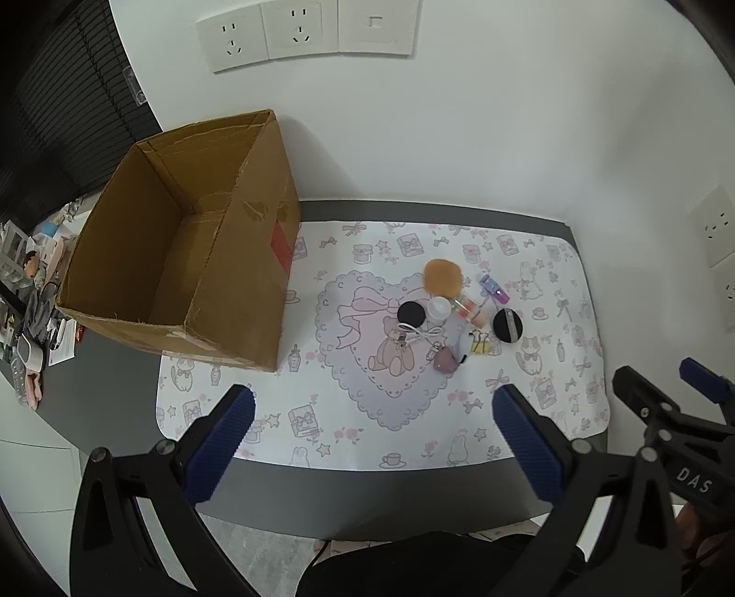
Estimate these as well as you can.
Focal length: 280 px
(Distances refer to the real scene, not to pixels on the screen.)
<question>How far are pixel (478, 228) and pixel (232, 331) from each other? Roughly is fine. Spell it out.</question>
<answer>Forty-two centimetres.</answer>
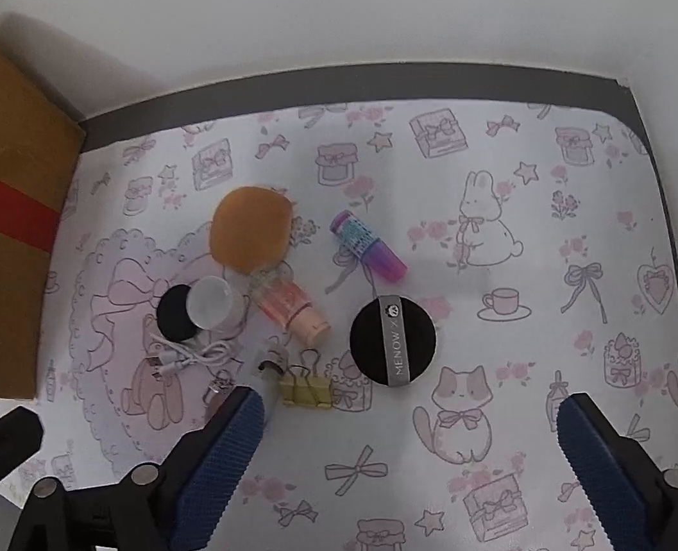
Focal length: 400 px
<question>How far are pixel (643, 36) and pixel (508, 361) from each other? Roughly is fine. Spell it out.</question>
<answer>Twenty-nine centimetres.</answer>
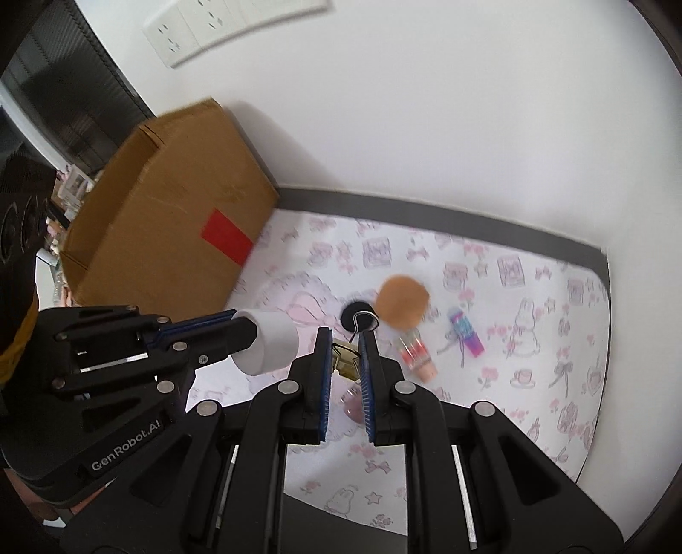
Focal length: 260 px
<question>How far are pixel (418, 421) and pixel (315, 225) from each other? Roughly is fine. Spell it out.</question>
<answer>Thirty-four centimetres.</answer>
